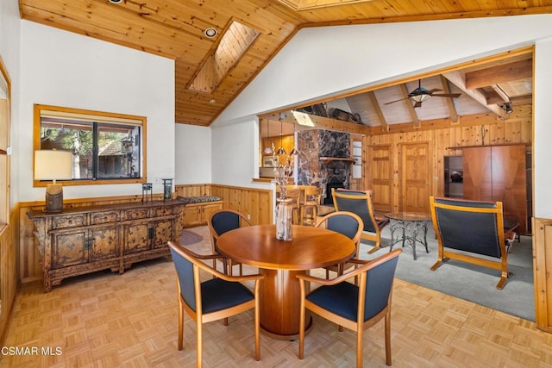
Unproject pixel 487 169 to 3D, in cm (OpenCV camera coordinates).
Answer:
(448, -31, 564)

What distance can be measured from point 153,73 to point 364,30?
3045 mm

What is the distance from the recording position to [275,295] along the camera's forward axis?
2.03m

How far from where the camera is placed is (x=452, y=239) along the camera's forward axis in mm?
3250

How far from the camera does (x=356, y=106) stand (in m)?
8.04

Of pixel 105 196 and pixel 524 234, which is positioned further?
pixel 524 234

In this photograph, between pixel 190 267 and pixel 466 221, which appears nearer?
pixel 190 267

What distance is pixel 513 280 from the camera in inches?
120

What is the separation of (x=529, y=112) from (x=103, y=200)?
8.18 m

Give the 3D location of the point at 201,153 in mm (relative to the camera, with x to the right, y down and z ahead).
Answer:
(-1851, -749, 6625)

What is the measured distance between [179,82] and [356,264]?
448 cm

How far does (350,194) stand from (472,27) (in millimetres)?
2418

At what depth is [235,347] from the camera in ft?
6.35

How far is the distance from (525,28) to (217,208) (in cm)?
564

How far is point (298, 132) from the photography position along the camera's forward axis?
742cm

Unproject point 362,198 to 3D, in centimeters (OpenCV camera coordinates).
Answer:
(130, 22, 400)

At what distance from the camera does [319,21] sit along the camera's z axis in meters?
3.83

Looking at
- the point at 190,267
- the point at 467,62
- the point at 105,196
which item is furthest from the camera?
the point at 105,196

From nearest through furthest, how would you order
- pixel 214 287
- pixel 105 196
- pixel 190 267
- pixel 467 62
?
1. pixel 190 267
2. pixel 214 287
3. pixel 467 62
4. pixel 105 196

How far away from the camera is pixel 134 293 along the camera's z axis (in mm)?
2771

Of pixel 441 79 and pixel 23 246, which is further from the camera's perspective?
pixel 441 79

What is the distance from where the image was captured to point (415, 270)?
3359 millimetres

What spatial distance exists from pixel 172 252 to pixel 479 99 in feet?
20.8
